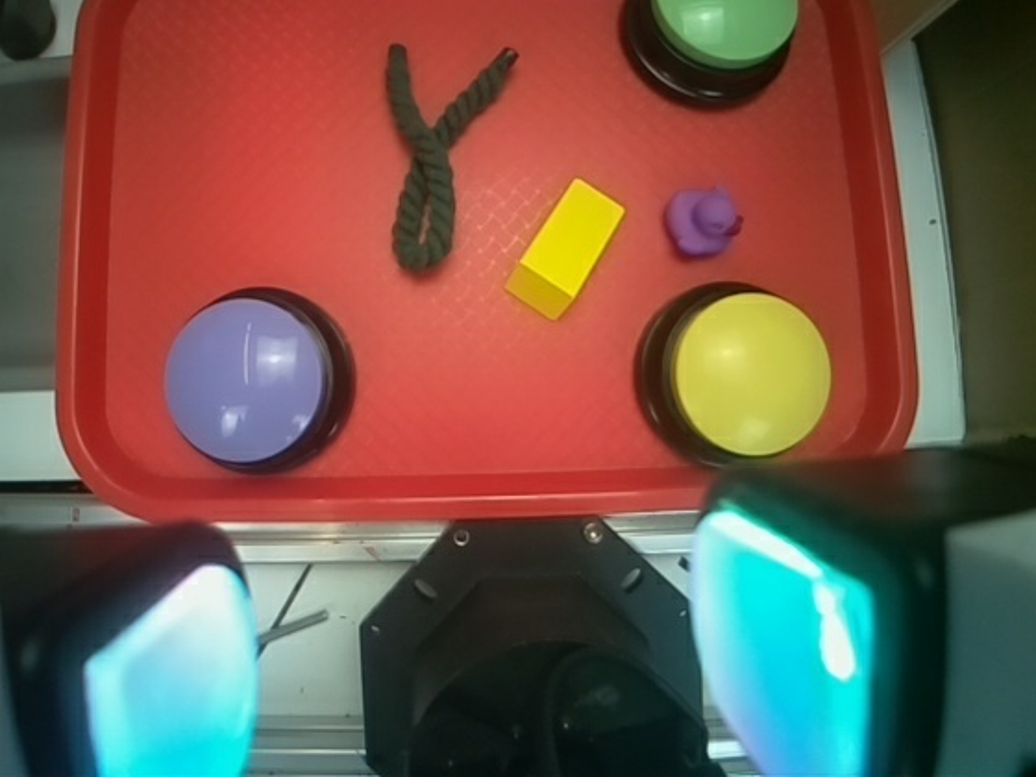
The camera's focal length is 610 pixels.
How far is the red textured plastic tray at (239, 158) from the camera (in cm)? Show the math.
True span ≈ 41.9 cm
Edges: (65, 220), (897, 211)
Span in the image = √((897 - 65)² + (220 - 211)²) = 832 px
Depth = focal length · true span / span in the image = 610 · 41.9 / 832 = 30.7 cm
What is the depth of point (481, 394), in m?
0.30
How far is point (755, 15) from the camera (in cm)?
29.0
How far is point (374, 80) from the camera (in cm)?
31.7
